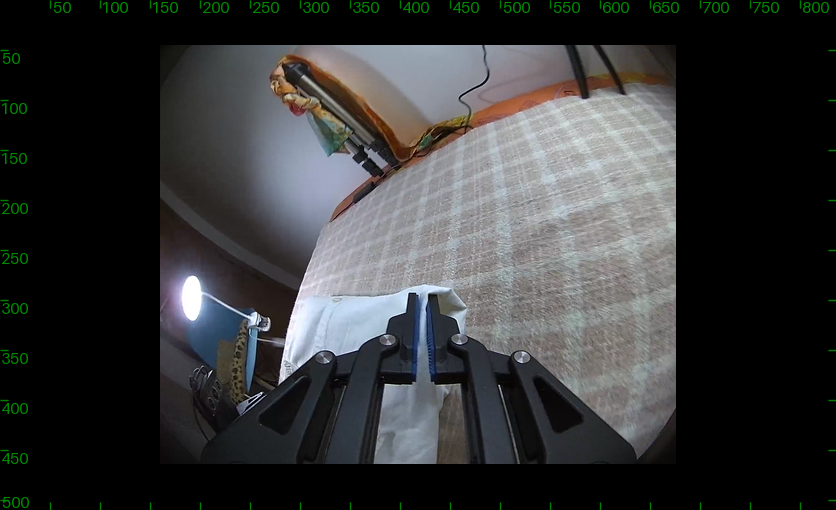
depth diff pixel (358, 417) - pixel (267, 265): -1270 millimeters
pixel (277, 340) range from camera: 637 millimeters
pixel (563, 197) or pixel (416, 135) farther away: pixel (416, 135)
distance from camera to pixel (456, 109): 289 millimeters
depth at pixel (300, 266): 1206 millimeters
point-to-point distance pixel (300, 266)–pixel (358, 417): 1399 millimeters
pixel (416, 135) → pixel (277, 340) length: 872 millimeters
